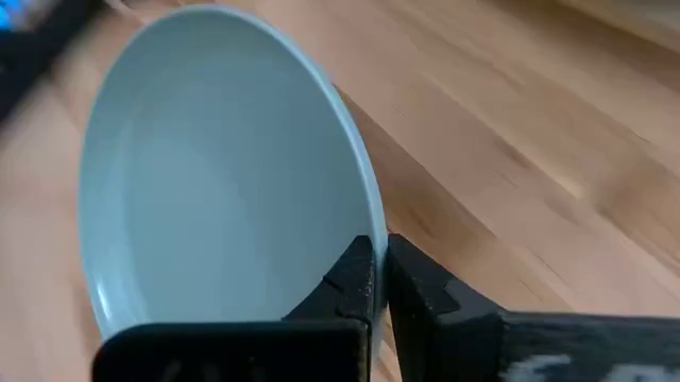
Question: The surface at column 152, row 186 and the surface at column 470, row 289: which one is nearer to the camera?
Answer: surface at column 470, row 289

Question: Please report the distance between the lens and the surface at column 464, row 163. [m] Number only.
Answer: 0.21

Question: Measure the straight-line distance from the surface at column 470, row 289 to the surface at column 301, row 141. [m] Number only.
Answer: 0.08

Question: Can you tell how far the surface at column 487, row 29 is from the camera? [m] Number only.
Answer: 0.22

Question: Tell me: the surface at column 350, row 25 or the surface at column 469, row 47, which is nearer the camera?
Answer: surface at column 469, row 47

